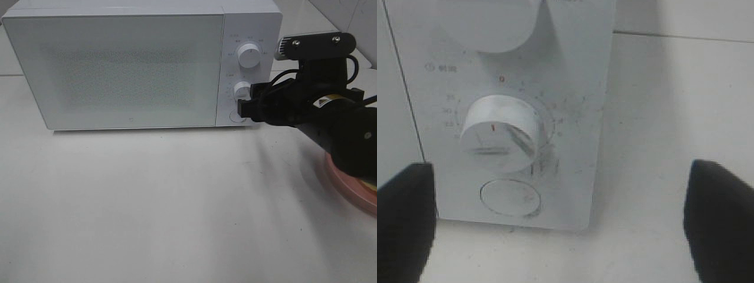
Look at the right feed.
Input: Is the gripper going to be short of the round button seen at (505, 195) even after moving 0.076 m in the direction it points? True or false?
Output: true
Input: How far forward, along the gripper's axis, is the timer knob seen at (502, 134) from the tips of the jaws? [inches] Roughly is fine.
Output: 3
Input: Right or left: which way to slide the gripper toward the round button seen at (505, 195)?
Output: left
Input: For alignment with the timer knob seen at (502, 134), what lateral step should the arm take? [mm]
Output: left by 24
